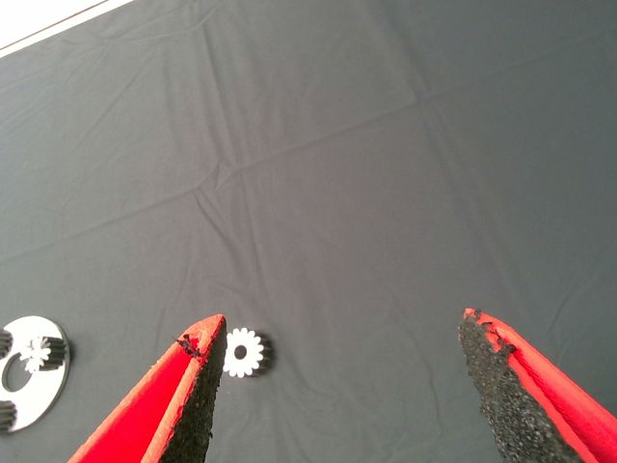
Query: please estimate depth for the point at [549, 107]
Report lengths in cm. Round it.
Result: 44 cm.
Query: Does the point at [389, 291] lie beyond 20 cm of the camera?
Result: Yes.
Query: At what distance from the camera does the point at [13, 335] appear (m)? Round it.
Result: 0.48 m.
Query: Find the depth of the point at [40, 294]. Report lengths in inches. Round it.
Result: 20 in.
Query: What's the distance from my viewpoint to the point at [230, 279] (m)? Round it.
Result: 0.45 m.
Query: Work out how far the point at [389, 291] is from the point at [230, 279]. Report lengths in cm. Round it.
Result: 19 cm.
